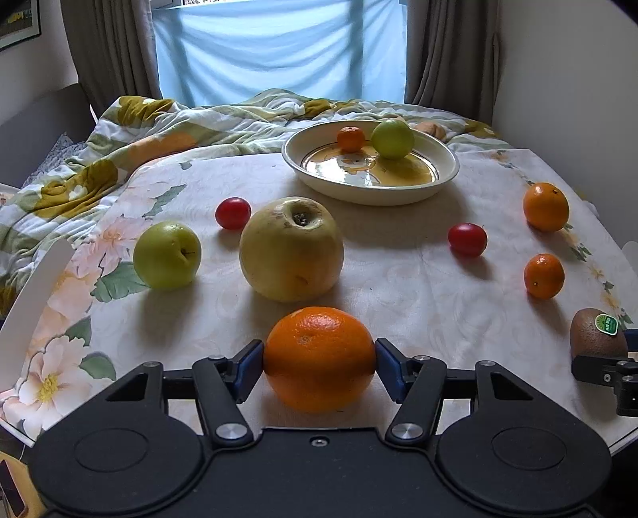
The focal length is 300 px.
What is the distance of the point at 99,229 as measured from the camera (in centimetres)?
26.6

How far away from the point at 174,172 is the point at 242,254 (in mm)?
259

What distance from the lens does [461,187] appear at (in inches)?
11.84

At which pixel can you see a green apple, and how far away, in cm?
(393, 139), 30.5 cm

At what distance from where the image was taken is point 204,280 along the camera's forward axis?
0.706 feet

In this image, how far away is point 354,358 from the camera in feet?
0.40

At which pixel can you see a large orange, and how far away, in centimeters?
[319,358], 11.7 centimeters

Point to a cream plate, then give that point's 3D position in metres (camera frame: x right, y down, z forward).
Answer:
[370, 191], at (0.042, -0.072, 0.236)

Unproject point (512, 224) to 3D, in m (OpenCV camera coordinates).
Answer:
(0.198, -0.056, 0.257)

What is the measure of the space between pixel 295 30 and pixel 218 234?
139.2 cm

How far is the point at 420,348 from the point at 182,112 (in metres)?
0.98

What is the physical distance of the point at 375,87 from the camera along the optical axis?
127.7 cm

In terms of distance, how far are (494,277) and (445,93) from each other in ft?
4.47

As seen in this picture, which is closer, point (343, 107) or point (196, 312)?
point (196, 312)

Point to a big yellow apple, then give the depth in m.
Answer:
(290, 248), 0.166 m

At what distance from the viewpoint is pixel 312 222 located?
0.582 ft

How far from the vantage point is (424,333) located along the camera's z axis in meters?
0.18

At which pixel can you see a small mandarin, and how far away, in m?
[351, 138], 0.330 m

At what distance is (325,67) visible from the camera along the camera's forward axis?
1199 mm

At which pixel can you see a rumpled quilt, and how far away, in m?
(119, 151), 0.715 m

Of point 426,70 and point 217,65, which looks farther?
point 217,65

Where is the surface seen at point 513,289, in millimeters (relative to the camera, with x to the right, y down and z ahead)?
(154, 9, 201)
